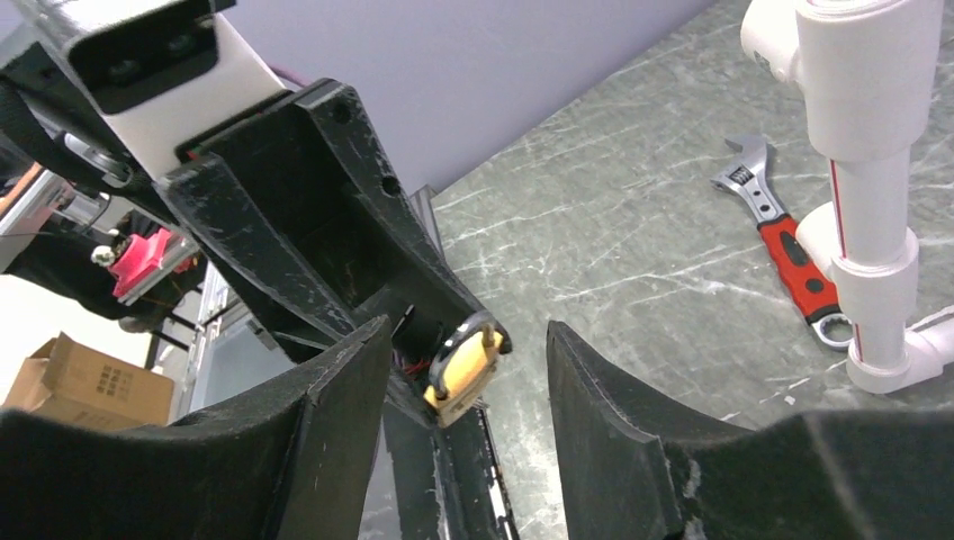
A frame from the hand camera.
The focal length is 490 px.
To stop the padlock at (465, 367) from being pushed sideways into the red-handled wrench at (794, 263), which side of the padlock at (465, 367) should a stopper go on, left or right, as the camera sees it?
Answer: Right.
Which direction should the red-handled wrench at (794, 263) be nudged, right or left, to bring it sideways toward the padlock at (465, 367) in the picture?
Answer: Left.
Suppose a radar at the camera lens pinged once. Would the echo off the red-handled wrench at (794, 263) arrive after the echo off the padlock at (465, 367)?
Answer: Yes.
